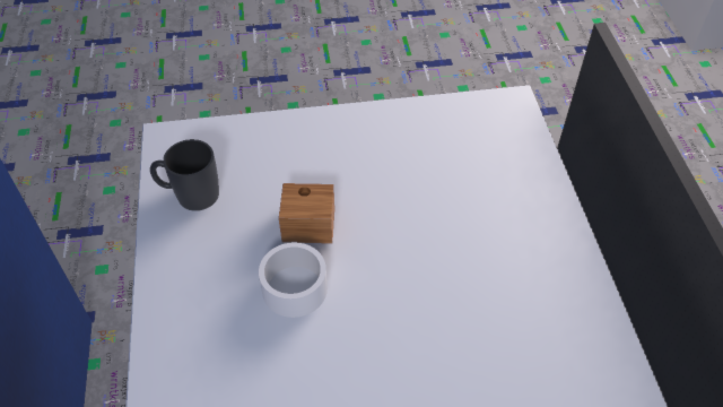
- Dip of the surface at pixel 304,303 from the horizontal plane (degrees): 90
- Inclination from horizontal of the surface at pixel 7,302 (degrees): 90
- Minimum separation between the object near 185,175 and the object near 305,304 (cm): 15.2
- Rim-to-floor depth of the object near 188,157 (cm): 8.0
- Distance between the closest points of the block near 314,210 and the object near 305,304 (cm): 3.5
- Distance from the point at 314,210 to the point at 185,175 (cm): 19.1
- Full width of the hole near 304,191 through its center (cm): 1.8
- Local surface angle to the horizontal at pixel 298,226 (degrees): 90
